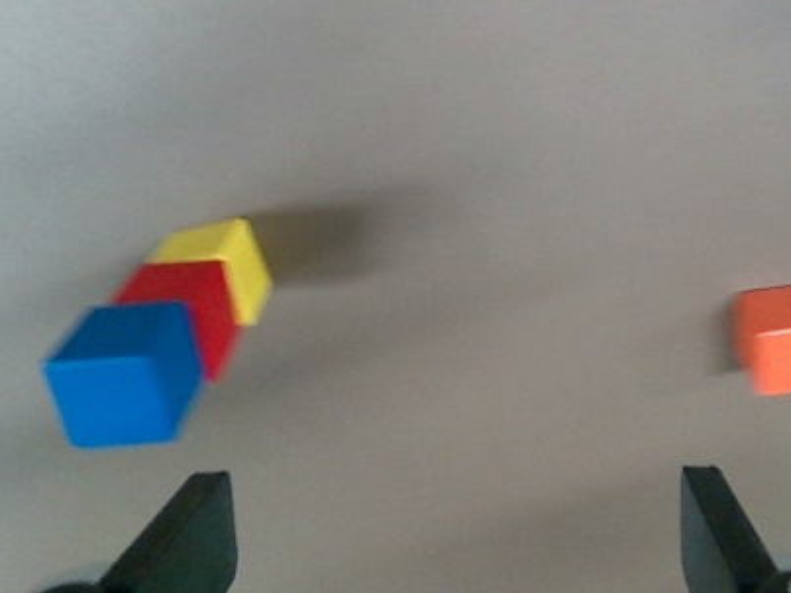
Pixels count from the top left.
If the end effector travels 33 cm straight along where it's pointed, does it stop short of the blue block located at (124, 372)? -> no
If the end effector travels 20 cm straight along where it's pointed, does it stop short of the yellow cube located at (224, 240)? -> yes
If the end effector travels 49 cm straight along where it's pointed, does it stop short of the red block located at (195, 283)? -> no
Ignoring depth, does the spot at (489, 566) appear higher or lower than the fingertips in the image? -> lower
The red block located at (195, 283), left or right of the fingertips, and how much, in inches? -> left 6.0 in
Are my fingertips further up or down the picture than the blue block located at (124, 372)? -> down
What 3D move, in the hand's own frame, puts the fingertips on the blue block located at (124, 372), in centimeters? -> left 16.0 cm, down 3.7 cm and forward 17.5 cm
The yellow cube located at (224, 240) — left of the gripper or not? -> yes
